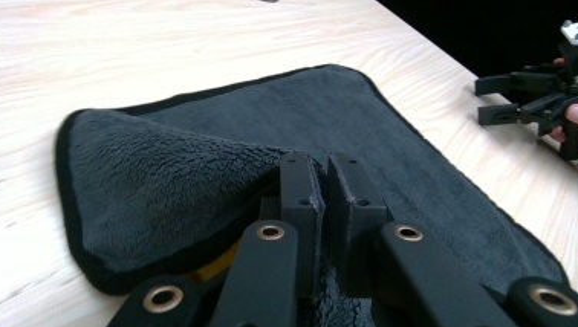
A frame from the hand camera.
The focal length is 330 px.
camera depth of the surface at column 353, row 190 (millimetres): 86
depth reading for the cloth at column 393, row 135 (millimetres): 313
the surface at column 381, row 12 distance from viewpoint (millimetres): 547
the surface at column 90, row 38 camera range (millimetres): 257
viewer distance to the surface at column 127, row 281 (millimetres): 145
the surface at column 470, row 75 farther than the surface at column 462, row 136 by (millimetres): 136
